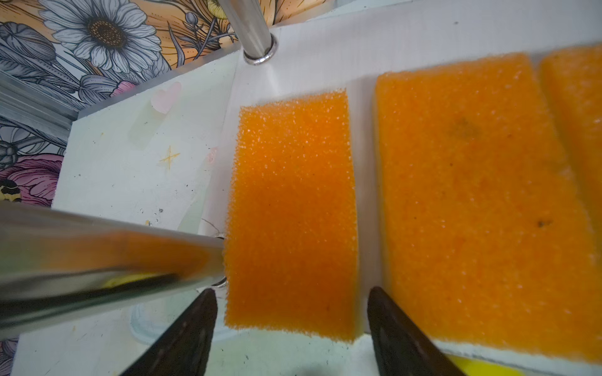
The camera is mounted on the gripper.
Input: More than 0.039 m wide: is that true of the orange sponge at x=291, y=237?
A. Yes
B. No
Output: A. Yes
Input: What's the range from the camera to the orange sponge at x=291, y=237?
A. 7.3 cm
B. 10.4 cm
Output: B. 10.4 cm
